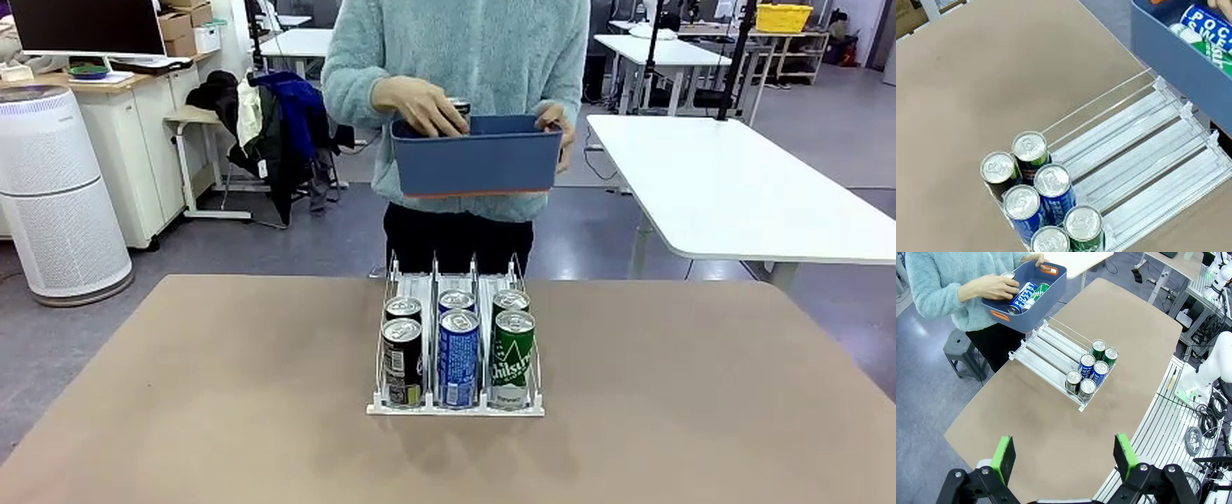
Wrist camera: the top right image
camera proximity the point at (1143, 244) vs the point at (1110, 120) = point at (1143, 244)
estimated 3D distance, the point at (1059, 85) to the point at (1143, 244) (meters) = 0.350
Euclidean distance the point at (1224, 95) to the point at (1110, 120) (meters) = 0.298
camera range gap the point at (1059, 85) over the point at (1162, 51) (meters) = 0.257
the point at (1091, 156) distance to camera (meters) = 0.811
